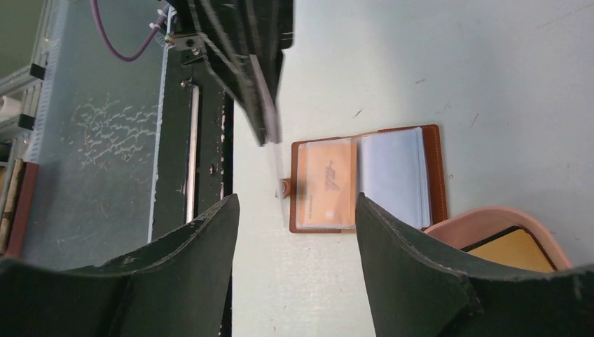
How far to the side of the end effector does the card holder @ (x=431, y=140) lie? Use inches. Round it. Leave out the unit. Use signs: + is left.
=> -5
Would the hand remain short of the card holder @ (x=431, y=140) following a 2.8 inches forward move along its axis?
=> yep
